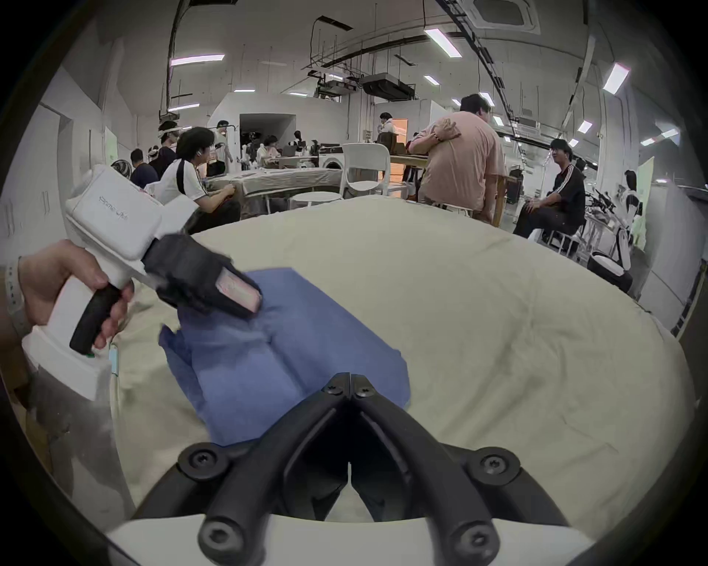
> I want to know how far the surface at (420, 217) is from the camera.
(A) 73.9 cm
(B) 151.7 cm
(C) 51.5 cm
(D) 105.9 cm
A
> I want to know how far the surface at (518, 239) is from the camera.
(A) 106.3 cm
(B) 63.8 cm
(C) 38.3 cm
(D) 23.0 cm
B
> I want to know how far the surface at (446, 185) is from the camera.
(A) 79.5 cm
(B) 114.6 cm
B
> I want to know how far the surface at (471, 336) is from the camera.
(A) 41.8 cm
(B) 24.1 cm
B
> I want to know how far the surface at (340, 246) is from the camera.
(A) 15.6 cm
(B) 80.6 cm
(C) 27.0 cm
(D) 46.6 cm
D
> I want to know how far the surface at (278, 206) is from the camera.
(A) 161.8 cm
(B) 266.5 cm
A
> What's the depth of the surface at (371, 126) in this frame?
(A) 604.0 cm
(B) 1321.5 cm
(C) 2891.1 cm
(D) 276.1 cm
A
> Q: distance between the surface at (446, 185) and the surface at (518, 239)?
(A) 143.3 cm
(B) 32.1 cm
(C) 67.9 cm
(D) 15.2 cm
C
